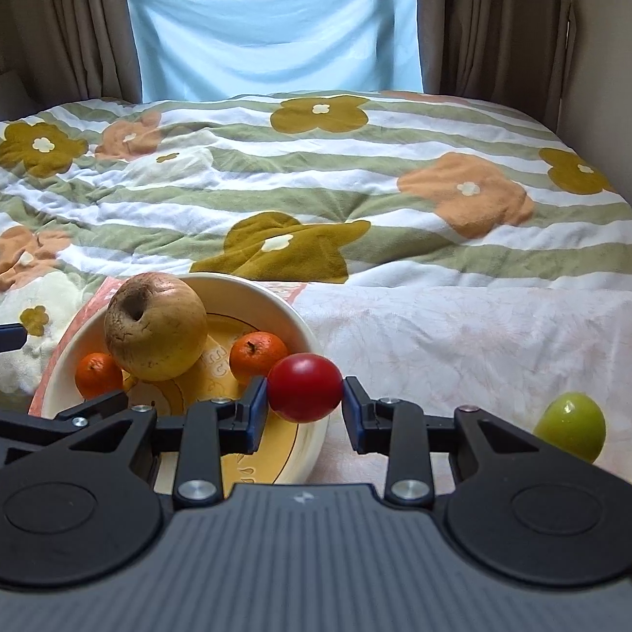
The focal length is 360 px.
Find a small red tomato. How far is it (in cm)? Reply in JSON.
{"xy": [304, 382], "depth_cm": 13.2}
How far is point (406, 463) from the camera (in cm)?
6.7
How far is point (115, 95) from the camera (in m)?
1.189
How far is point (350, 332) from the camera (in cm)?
26.4
